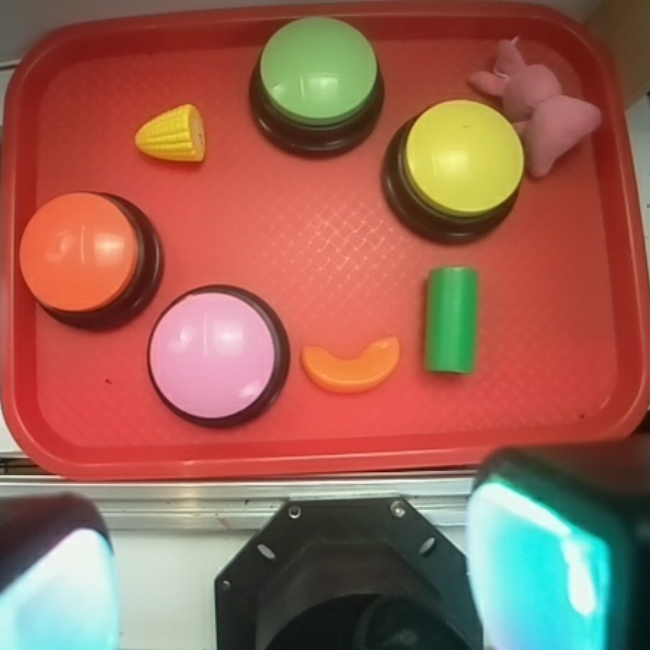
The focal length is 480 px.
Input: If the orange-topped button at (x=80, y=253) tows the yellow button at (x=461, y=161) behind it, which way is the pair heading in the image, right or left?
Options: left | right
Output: left
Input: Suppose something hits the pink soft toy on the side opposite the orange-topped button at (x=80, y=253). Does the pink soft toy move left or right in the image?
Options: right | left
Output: left
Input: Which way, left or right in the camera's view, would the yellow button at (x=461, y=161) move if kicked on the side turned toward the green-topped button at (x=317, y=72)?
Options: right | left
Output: right
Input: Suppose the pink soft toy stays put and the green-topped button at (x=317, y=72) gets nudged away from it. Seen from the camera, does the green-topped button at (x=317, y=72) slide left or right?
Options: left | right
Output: left
